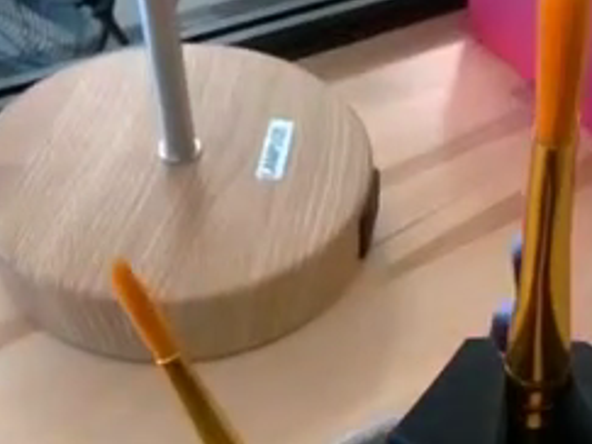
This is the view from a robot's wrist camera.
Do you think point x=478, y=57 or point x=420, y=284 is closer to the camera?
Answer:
Point x=420, y=284, I think.
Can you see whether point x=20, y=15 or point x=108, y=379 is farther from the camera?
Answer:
It would be point x=20, y=15.
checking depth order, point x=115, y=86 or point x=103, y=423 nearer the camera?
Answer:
Point x=103, y=423 is in front.
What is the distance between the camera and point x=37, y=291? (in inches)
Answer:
10.4 inches or so.
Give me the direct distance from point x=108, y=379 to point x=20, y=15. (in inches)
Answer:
It's about 57.8 inches.
